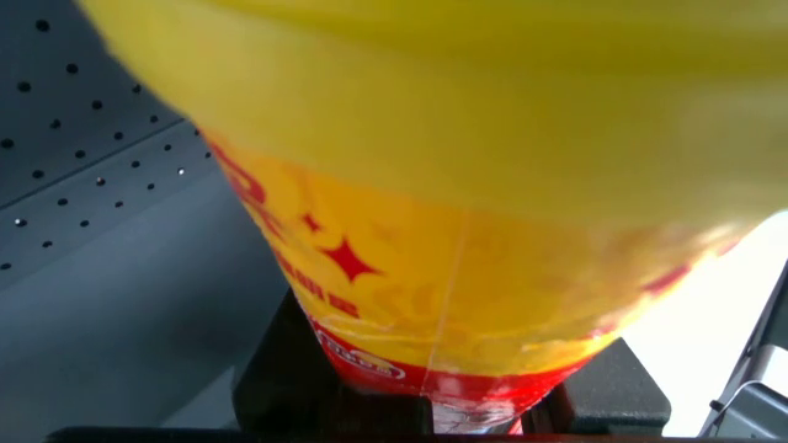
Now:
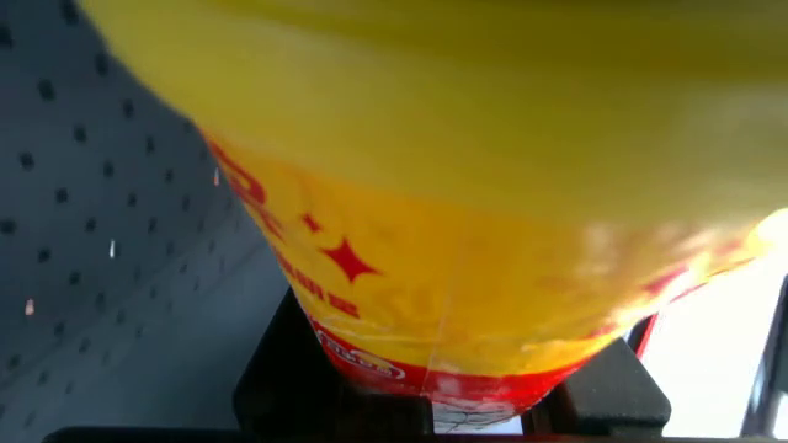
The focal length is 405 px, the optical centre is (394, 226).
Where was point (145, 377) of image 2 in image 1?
[153, 227]
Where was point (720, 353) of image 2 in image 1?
[716, 305]
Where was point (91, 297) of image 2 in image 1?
[112, 131]
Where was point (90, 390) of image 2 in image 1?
[102, 230]
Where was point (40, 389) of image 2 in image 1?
[59, 212]
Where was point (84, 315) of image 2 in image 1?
[104, 148]
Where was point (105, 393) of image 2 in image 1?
[115, 235]
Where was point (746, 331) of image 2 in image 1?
[746, 289]
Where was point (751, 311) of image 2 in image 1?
[753, 273]
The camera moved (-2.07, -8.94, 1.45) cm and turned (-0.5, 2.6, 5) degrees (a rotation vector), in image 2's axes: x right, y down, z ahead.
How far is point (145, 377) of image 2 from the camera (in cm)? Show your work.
Match in image 1: (153, 227)
Lens distortion: small
Without the rotation = (153, 227) rotated by (0.5, -2.6, -5) degrees = (128, 246)
Shift in y = 246 − 377 = -131 px
Pixels from centre = 246 − 226 = 20 px
Depth = (focal length × move down − pixels from centre × move ahead) / shift = (405 × (-8.94) − 20 × 1.45) / (-131) = (-3620.7 − 29) / (-131) = -3649.7 / (-131) = 27.9 cm
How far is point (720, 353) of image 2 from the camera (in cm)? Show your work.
Match in image 1: (716, 305)
Lens distortion: small
Without the rotation = (716, 305) rotated by (0.5, -2.6, -5) degrees = (692, 272)
Shift in y = 272 − 353 = -81 px
Pixels from centre = 272 − 226 = 46 px
Depth = (focal length × move down − pixels from centre × move ahead) / shift = (405 × (-8.94) − 46 × 1.45) / (-81) = (-3620.7 − 66.7) / (-81) = -3687.4 / (-81) = 45.5 cm
